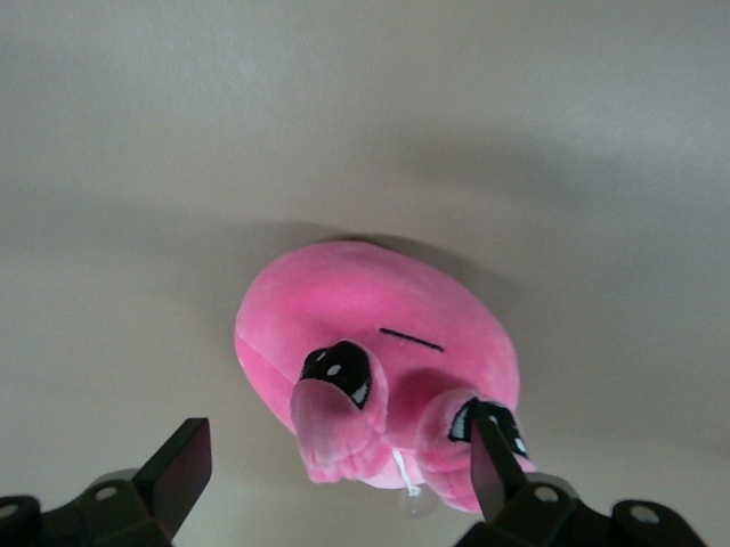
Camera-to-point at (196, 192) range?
Around 32.9 centimeters.
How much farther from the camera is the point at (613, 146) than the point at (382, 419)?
Depth difference is 10.4 centimeters.
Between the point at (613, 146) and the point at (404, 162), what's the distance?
Best guess: 14.9 centimeters.
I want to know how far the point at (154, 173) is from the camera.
About 32.4 centimeters from the camera.
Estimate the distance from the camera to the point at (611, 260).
Roughly 34.4 centimeters.
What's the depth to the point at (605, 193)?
The point at (605, 193) sits about 32.4 centimeters away.
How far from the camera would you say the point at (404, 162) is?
Depth: 31.9 centimeters.
